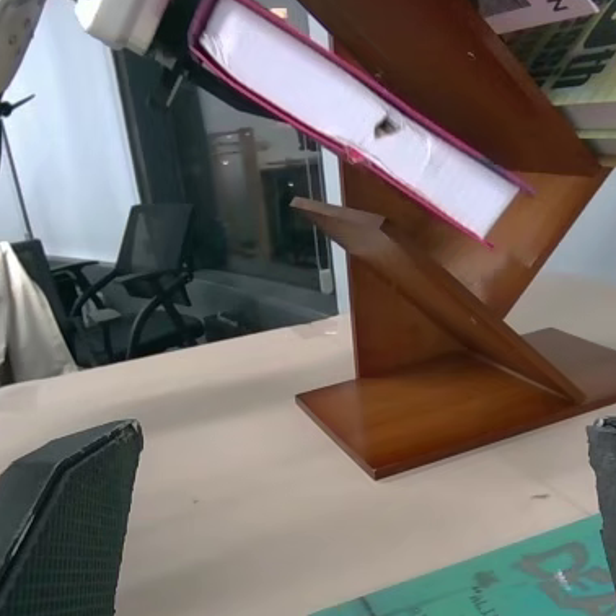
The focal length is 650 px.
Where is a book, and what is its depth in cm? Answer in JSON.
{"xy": [305, 87], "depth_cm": 29.2}
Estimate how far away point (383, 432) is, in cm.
49.0
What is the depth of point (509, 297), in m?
0.448
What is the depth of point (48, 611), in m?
0.067
